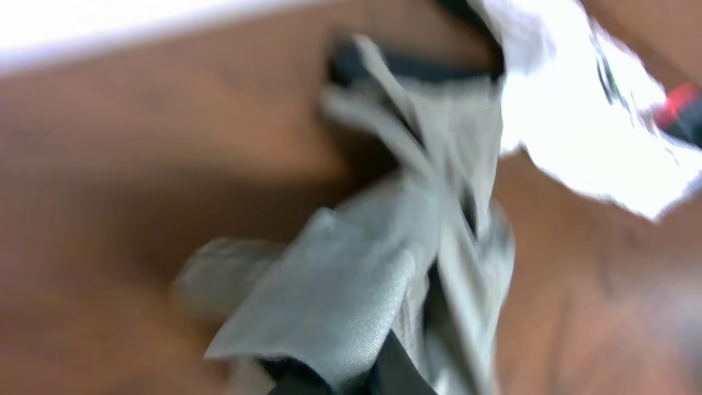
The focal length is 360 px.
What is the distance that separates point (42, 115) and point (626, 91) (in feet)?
2.428

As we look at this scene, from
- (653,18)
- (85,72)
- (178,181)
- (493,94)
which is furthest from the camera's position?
(653,18)

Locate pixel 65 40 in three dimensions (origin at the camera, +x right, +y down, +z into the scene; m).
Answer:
(-0.306, -0.168, 0.374)

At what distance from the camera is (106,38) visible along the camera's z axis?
388 mm

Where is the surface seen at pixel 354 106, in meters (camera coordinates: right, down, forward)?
(0.001, -0.107, 0.419)

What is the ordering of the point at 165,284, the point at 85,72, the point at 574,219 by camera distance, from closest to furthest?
the point at 165,284
the point at 85,72
the point at 574,219

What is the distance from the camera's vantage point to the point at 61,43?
0.371 metres

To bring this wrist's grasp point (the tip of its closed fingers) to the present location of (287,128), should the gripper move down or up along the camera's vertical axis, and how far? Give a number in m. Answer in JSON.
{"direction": "up", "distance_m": 0.110}

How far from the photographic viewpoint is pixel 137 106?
0.360m

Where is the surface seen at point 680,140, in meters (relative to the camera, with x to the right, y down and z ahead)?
(0.463, -0.081, 0.499)

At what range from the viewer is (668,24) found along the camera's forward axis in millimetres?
673

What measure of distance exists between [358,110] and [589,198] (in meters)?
0.328

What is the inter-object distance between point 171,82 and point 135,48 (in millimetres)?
61

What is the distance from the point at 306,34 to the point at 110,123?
0.859 feet

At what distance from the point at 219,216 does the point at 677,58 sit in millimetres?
875

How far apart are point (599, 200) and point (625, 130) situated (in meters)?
0.132

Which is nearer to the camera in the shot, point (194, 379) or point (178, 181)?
point (194, 379)

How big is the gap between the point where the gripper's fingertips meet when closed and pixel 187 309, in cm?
24.0

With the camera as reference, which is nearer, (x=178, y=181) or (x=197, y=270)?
(x=197, y=270)

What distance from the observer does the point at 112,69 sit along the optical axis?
372 mm

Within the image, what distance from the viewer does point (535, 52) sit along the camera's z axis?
0.522 m

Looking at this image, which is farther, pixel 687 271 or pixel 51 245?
pixel 687 271

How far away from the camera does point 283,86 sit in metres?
0.422

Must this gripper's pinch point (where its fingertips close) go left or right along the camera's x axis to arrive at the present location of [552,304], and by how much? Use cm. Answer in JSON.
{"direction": "right", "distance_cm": 21.3}

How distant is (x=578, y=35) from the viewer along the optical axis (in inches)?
22.18

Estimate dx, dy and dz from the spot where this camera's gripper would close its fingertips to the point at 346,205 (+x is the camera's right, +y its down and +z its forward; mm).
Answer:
(-7, -26, 259)

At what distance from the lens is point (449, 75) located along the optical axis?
0.507 meters
